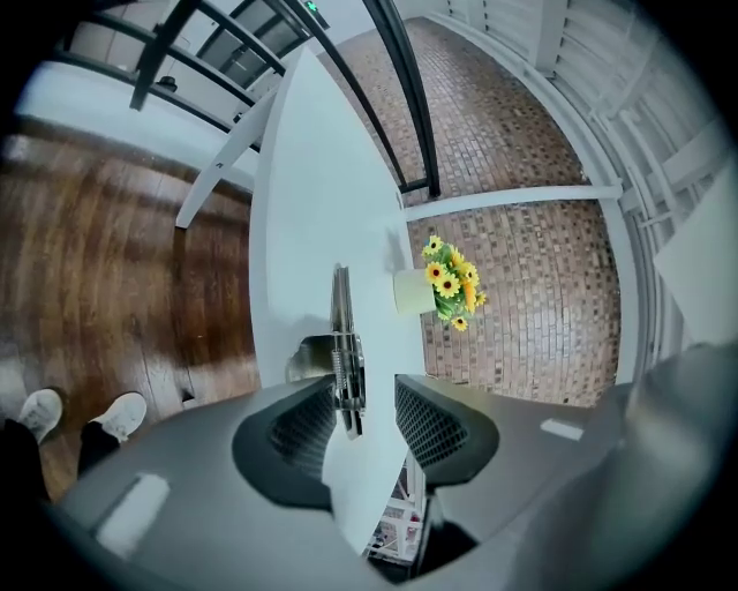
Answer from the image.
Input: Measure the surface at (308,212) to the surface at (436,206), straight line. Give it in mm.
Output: 1153 mm
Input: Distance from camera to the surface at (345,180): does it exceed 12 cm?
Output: Yes.
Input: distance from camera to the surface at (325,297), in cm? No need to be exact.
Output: It's 15 cm away.
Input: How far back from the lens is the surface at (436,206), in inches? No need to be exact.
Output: Approximately 41 in.
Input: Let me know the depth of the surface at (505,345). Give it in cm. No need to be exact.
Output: Its depth is about 99 cm.
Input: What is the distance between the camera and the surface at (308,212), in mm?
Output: Around 142 mm.
